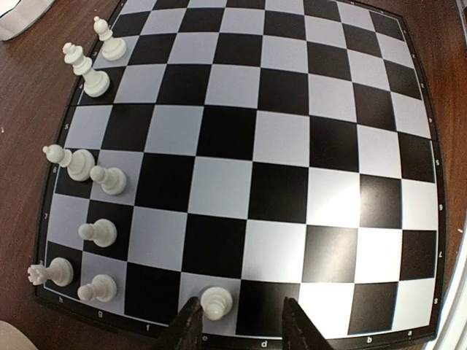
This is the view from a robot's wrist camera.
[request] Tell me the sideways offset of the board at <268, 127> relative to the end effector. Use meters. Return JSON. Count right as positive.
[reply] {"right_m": 0.014}
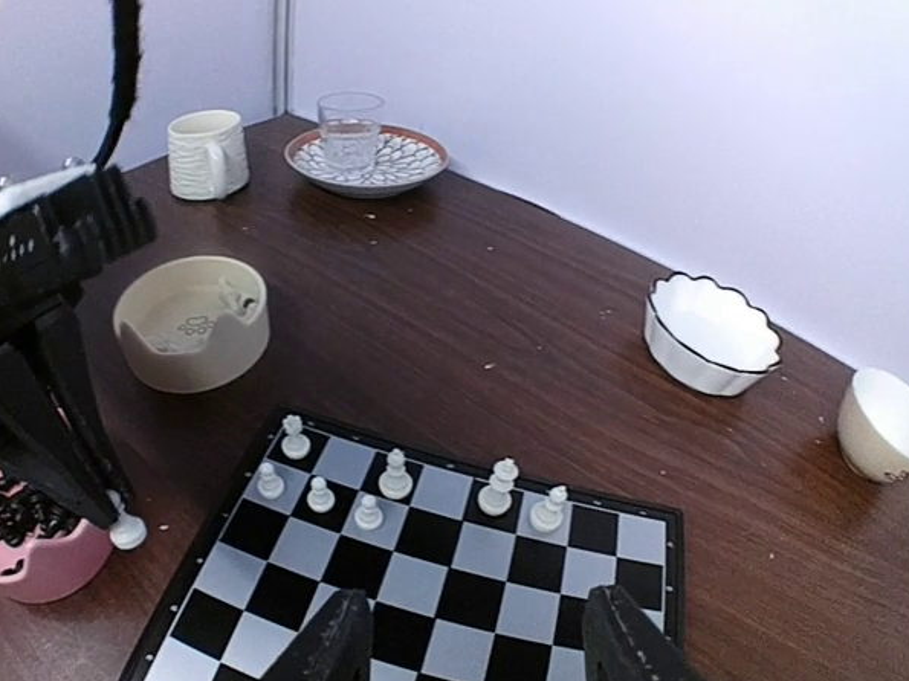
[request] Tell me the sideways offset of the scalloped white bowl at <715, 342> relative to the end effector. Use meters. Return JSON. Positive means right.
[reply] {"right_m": 0.237}
